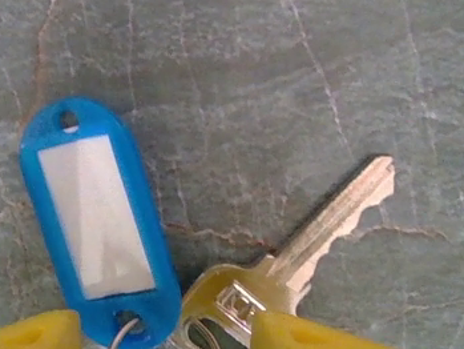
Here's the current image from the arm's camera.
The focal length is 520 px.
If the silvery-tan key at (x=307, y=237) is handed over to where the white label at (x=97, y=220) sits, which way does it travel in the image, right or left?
Left.
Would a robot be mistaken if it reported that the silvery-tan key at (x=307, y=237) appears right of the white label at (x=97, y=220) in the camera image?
No.
